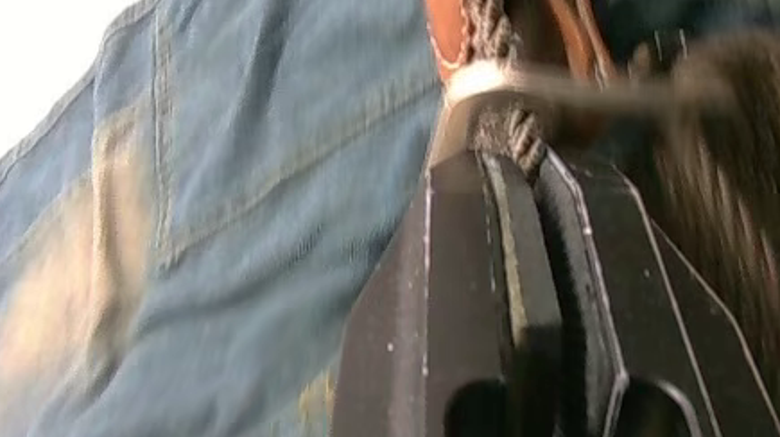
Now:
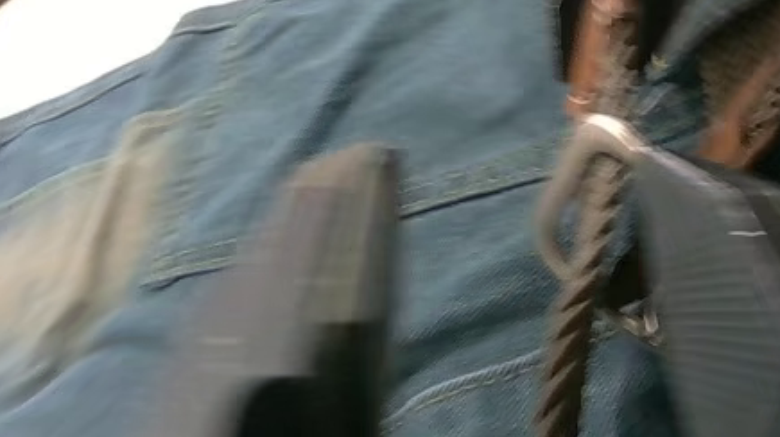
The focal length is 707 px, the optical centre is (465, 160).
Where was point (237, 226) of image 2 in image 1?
[221, 189]
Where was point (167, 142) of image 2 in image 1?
[136, 137]
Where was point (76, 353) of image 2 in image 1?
[127, 344]
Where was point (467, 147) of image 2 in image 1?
[389, 51]
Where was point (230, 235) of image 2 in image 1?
[218, 199]
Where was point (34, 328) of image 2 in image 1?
[85, 336]
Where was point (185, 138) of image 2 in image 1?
[150, 129]
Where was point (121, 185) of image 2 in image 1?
[110, 190]
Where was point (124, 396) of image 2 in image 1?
[179, 361]
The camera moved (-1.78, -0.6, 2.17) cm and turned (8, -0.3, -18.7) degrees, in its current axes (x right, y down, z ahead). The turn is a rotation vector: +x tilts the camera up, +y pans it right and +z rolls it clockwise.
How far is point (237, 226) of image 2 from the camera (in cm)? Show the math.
Match in image 1: (221, 189)
Lens distortion: small
Without the rotation = (221, 189) rotated by (-8, 0.3, 18.7) degrees = (211, 207)
Disparity in x = 211 - 237 = -26 px
Pixels from centre = 211 - 465 = -254 px
Depth = (focal length * move right - pixels from centre * move ahead) / disparity = (707 * (-1.78) - (-254) * 2.17) / (-26) = (-1258.46 - (-551.18)) / (-26) = -707.28 / (-26) = 27.2 cm
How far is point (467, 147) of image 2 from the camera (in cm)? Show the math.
Match in image 1: (389, 51)
Lens distortion: small
Without the rotation = (389, 51) rotated by (-8, 0.3, 18.7) degrees = (416, 131)
Disparity in x = 416 - 467 = -51 px
Pixels from centre = 416 - 465 = -49 px
Depth = (focal length * move right - pixels from centre * move ahead) / disparity = (707 * (-1.78) - (-49) * 2.17) / (-51) = (-1258.46 - (-106.33)) / (-51) = -1152.13 / (-51) = 22.6 cm
